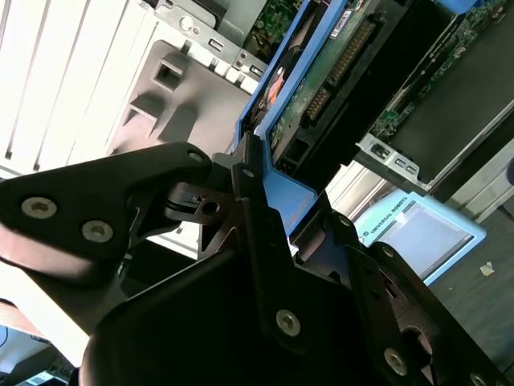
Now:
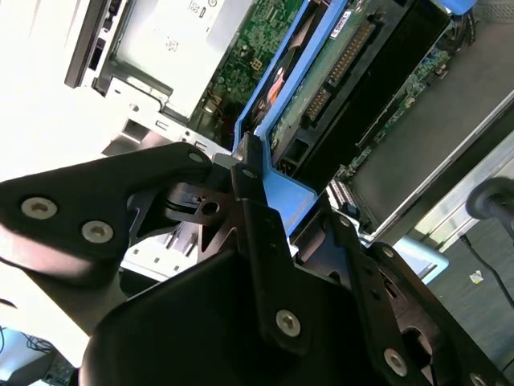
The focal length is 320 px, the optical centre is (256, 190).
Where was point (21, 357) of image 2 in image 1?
[24, 348]
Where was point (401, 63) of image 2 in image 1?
moved
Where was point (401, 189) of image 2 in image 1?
[461, 134]
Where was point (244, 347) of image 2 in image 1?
on the gripper
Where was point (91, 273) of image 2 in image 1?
on the gripper
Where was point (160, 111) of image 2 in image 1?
[214, 28]
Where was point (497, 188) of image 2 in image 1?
out of view
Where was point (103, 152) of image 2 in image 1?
[131, 103]
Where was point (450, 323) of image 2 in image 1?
on the gripper
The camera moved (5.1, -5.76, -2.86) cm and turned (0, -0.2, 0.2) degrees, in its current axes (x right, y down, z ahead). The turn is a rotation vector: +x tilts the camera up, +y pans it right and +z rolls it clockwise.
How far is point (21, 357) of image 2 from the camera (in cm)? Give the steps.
Match in image 1: (24, 348)
Lens distortion: small
Without the rotation = (24, 348) rotated by (0, 0.2, -0.2) degrees = (26, 348)
Disparity in y = 348 − 357 = -9 px, too small to triangulate
Depth ≈ 177.7 cm
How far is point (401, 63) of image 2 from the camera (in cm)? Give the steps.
Match in image 1: it moved, so can't triangulate
Depth ≈ 12.2 cm
